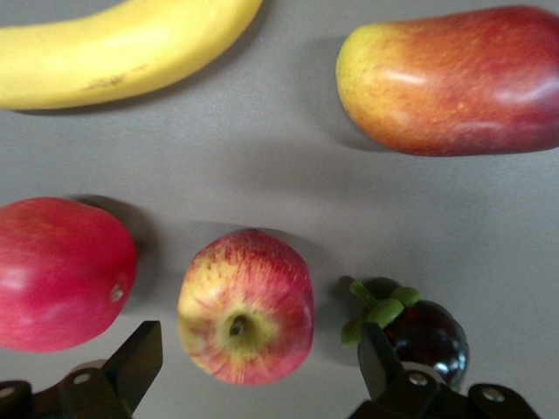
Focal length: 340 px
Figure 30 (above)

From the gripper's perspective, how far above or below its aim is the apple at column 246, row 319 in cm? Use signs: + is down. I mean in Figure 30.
-1.4
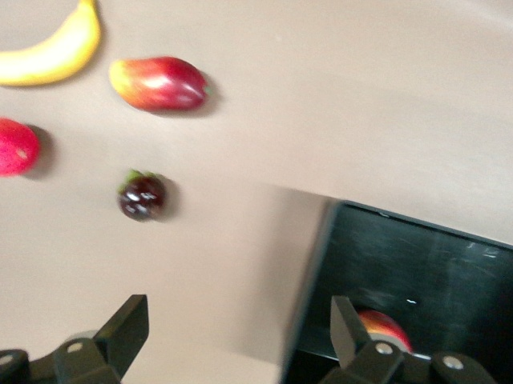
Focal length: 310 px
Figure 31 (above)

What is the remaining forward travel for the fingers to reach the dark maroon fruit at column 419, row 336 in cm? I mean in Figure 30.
0.9
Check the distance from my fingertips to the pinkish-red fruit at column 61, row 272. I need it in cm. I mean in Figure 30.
9.5
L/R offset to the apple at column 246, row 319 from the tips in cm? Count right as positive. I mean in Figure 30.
-0.6
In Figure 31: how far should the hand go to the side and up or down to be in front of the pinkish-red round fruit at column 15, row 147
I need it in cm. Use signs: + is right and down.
(-29.4, -10.2)
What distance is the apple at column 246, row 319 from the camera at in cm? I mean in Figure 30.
15.5
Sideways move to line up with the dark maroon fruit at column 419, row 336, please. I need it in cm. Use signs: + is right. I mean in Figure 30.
+8.1
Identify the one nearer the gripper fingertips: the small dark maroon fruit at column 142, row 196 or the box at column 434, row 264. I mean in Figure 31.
small dark maroon fruit
